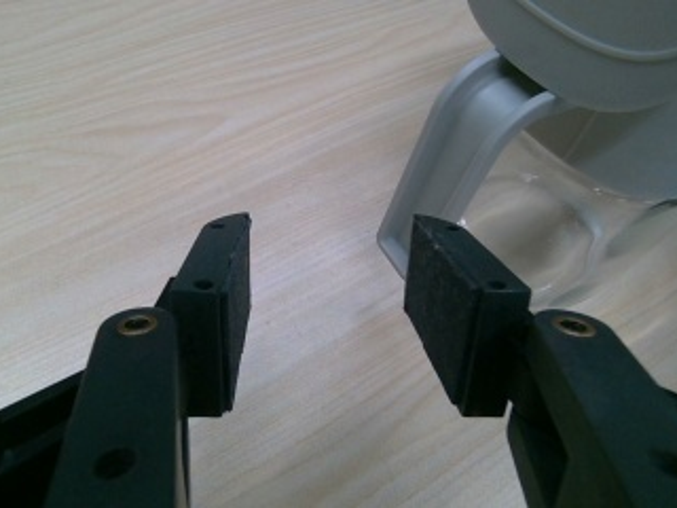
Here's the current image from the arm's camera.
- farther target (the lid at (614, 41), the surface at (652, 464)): The lid at (614, 41).
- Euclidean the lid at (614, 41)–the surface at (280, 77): 194 mm.
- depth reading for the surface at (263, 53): 271 mm.
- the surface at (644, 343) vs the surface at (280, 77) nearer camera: The surface at (644, 343).
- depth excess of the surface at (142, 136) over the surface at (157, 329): 143 mm.
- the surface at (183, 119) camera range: 226 mm.
